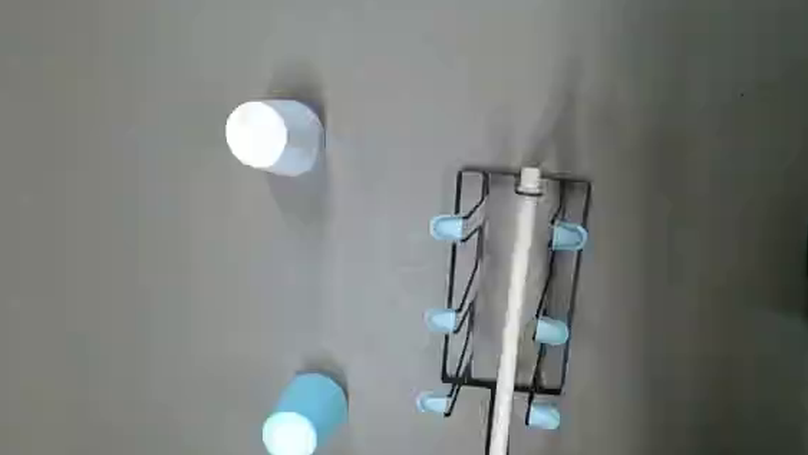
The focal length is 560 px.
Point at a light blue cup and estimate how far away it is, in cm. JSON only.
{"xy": [310, 408], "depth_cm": 55.4}
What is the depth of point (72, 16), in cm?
55.6
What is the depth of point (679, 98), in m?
0.535
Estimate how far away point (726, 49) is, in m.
0.521
